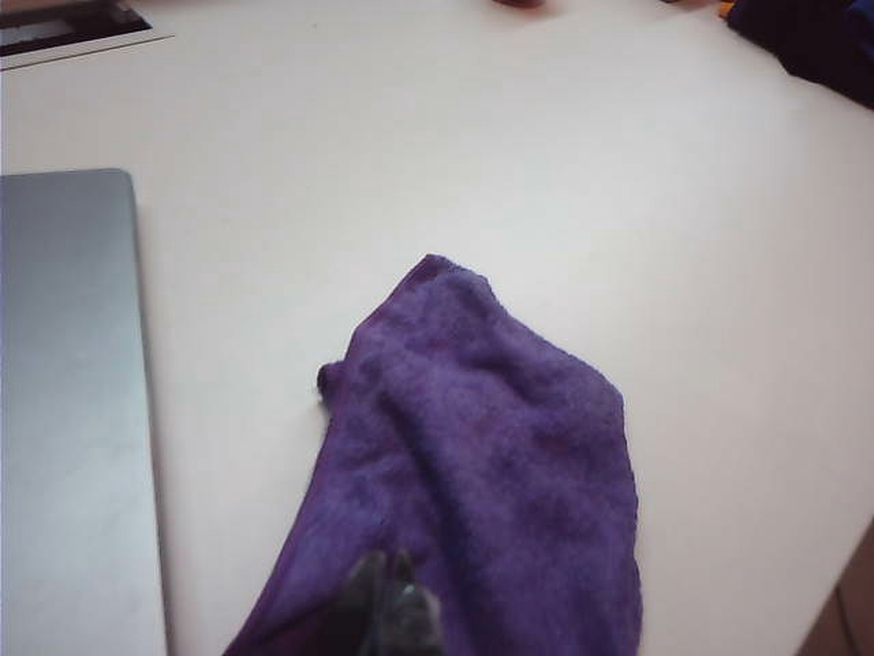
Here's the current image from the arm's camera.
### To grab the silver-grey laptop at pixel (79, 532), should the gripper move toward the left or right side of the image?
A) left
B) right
A) left

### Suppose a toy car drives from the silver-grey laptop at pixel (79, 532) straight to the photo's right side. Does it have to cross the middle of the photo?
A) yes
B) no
A) yes

